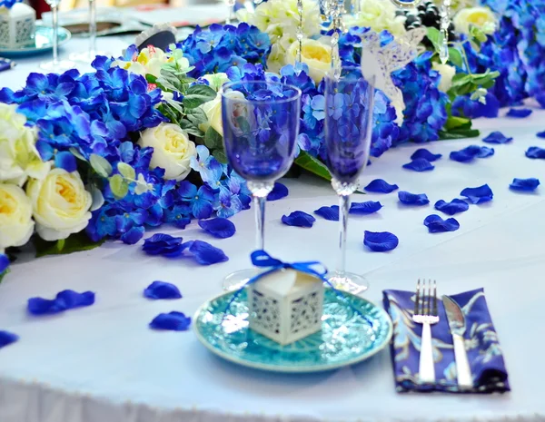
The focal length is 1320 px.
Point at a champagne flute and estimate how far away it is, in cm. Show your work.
Position in the image: (347, 152)
Endpoints: (345, 289), (349, 68)
Apparent size = √((349 - 345)² + (289 - 68)²) = 221 px
Physical size ≈ 21.3 cm
Depth = focal length × physical size / apparent size = 1320 × 21.3 / 221 = 127.2 cm
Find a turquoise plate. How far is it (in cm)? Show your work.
Position in the image: (304, 352)
Endpoints: (197, 336), (390, 336)
Apparent size = 390 - 197 = 193 px
Physical size ≈ 17.2 cm
Depth = focal length × physical size / apparent size = 1320 × 17.2 / 193 = 117.6 cm
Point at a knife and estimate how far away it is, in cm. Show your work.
Position in the image: (459, 342)
Endpoints: (448, 296), (467, 387)
Apparent size = √((467 - 448)² + (387 - 296)²) = 93 px
Physical size ≈ 8.6 cm
Depth = focal length × physical size / apparent size = 1320 × 8.6 / 93 = 122.1 cm
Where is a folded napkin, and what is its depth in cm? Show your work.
Position in the image: (443, 345)
Endpoints: (393, 327), (504, 366)
Apparent size = √((504 - 393)² + (366 - 327)²) = 118 px
Physical size ≈ 10.6 cm
Depth = focal length × physical size / apparent size = 1320 × 10.6 / 118 = 118.6 cm
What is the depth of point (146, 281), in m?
1.343
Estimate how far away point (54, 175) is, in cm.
134.0
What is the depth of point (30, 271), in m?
1.358
